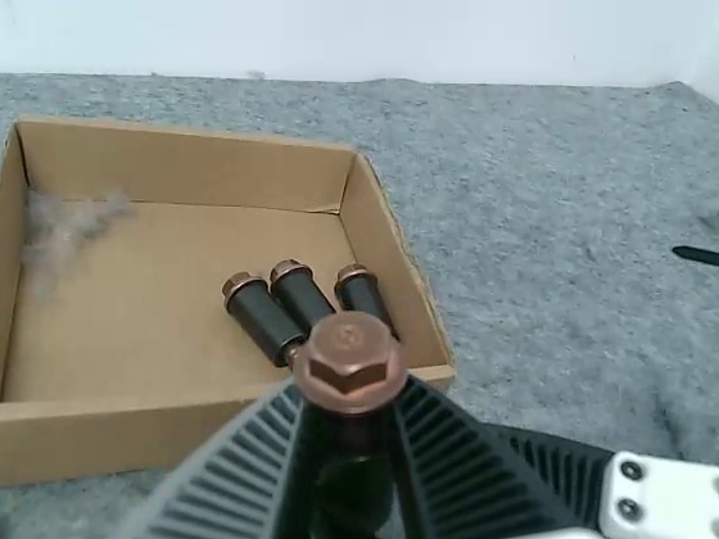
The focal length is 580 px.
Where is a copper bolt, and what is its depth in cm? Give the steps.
Location: (344, 362)
Endpoints: (316, 405), (386, 326)
Apparent size = sqrt((386 - 316)^2 + (405 - 326)^2) = 106 px
True size ≈ 2.2 cm
Depth = focal length * true size / apparent size = 580 * 2.2 / 106 = 12.0 cm
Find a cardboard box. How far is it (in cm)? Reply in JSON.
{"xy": [189, 167], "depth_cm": 31.6}
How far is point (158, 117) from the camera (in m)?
0.392
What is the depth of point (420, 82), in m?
0.534
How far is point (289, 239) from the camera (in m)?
0.339
